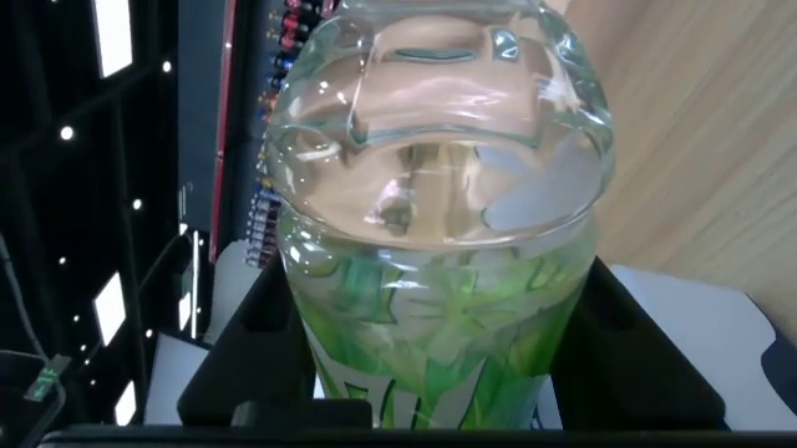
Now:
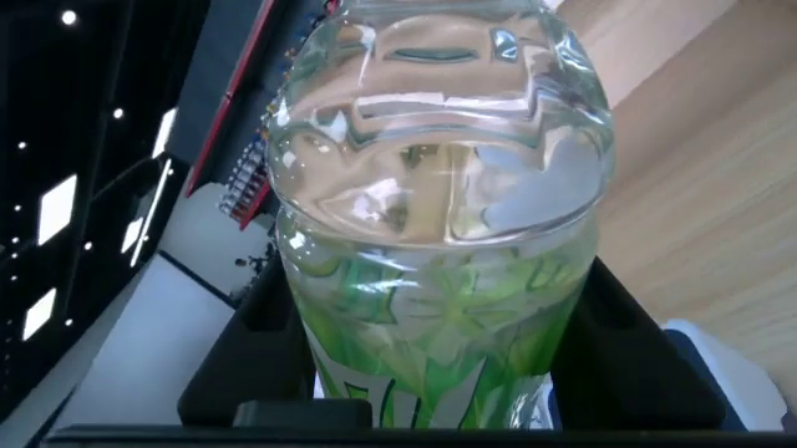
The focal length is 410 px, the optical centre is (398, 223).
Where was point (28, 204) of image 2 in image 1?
[84, 312]
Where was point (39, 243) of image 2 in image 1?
[105, 344]
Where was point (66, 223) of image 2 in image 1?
[123, 318]
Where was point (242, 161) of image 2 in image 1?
[253, 212]
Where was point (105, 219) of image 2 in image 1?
[156, 304]
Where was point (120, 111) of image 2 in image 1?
[138, 201]
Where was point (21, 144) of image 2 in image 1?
[62, 260]
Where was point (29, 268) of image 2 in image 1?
[103, 370]
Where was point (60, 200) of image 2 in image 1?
[111, 300]
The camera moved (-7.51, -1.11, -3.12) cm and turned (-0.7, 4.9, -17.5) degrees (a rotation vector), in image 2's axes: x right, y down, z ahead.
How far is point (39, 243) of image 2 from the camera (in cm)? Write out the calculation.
In image 1: (105, 344)
Lens distortion: small
With the camera's turn undone = (105, 344) rotated by (0.7, -4.9, 17.5) degrees = (25, 242)
Disparity in x = 25 − 39 = -14 px
Pixels from centre = 25 − 398 = -373 px
Depth = (focal length × move right − pixels from centre × move ahead) / disparity = (410 × (-7.51) − (-373) × (-3.12)) / (-14) = (-3079.1 − 1163.76) / (-14) = -4242.86 / (-14) = 303.1 cm
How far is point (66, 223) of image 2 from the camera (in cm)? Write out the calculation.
In image 1: (123, 318)
Lens distortion: small
With the camera's turn undone = (123, 318) rotated by (0.7, -4.9, 17.5) degrees = (53, 221)
Disparity in x = 53 − 66 = -13 px
Pixels from centre = 53 − 398 = -345 px
Depth = (focal length × move right − pixels from centre × move ahead) / disparity = (410 × (-7.51) − (-345) × (-3.12)) / (-13) = (-3079.1 − 1076.4) / (-13) = -4155.5 / (-13) = 319.7 cm
